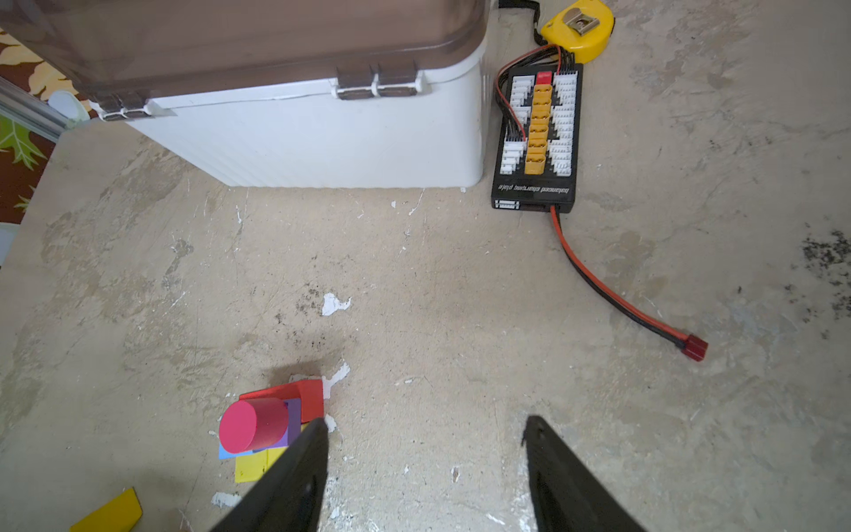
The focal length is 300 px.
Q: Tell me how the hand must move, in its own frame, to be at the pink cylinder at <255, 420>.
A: left: 10.6 centimetres, down: 8.2 centimetres and forward: 6.8 centimetres
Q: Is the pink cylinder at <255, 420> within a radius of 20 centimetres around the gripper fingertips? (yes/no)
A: yes
